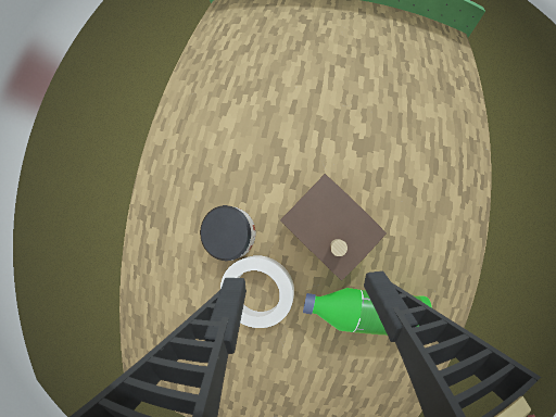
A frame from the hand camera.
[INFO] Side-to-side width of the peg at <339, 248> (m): 0.020
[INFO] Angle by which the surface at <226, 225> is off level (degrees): 0
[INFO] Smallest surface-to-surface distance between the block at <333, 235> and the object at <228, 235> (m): 0.049
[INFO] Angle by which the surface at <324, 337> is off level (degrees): 0
